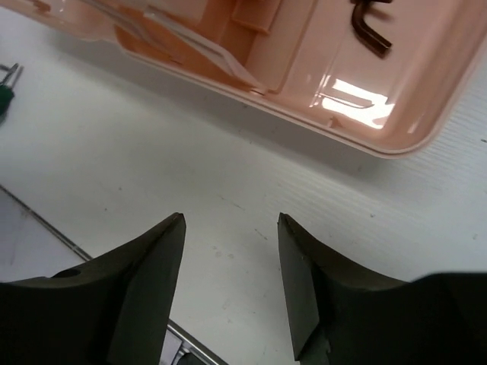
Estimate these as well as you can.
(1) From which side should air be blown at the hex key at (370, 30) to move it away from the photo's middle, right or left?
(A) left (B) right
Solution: A
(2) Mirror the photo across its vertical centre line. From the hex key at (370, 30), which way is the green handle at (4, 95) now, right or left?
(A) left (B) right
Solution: B
